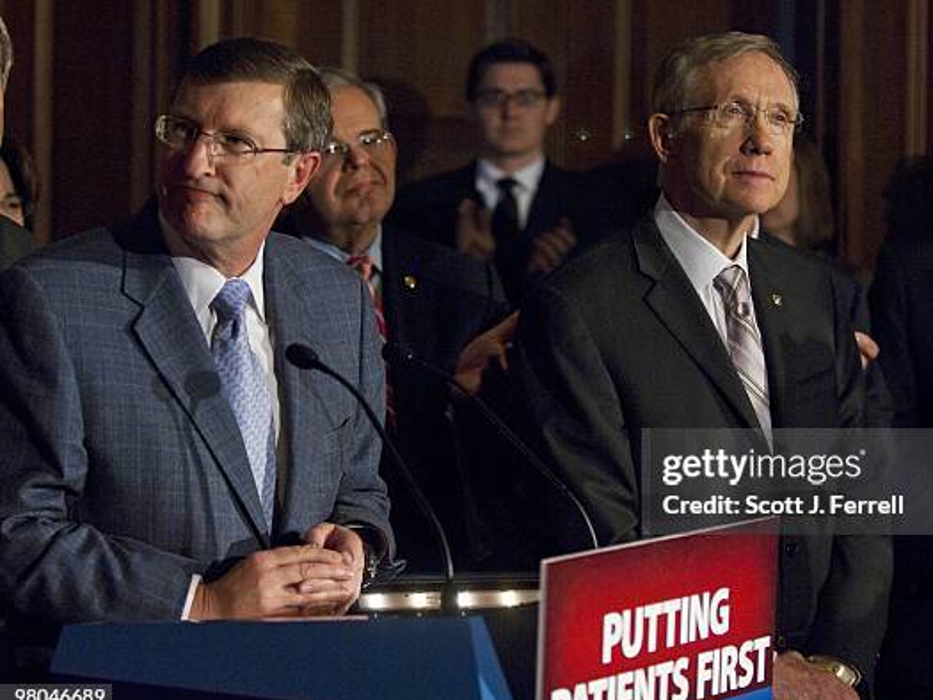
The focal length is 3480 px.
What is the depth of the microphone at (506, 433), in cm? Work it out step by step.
Edges: (392, 342), (596, 530)
Physical size across the line of sight ≈ 35.9 cm
Size in pixels = √((596 − 392)² + (530 − 342)²) = 277 px
Distance = focal length × physical size ÷ size in pixels = 3480 × 35.9 ÷ 277 = 451.0 cm
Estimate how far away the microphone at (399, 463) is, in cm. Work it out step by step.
Edges: (292, 344), (457, 610)
Physical size across the line of sight ≈ 38.3 cm
Size in pixels = √((457 − 292)² + (610 − 344)²) = 313 px
Distance = focal length × physical size ÷ size in pixels = 3480 × 38.3 ÷ 313 = 425.8 cm
